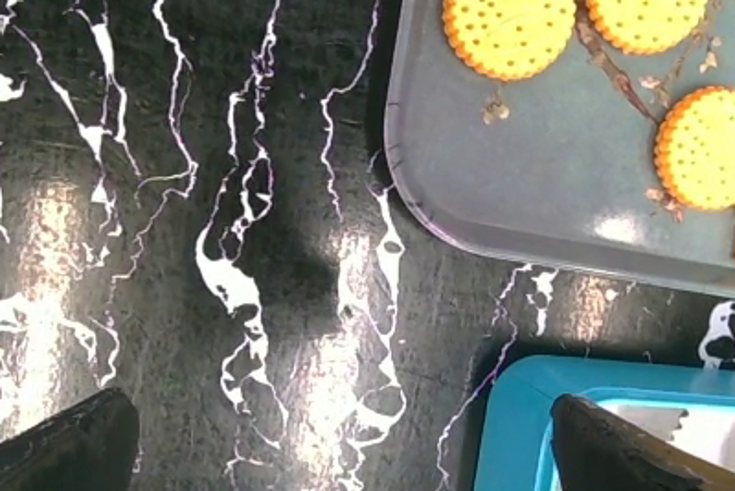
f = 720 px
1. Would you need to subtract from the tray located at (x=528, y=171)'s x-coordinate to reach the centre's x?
yes
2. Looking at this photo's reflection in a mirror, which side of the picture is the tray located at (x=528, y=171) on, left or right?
left
